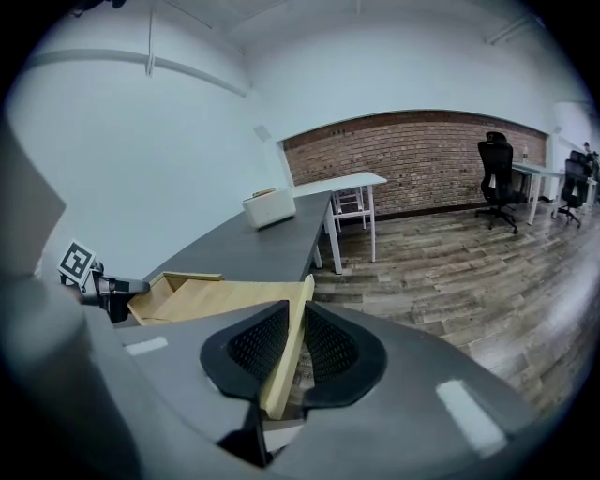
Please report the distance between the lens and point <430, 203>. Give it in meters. 1.538 m
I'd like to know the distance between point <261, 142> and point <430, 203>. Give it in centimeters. 242.0 cm
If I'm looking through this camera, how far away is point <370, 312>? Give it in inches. 31.7 in
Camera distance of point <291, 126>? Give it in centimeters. 148.1 cm
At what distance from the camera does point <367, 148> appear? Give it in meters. 1.493 m
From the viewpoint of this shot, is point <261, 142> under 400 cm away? Yes
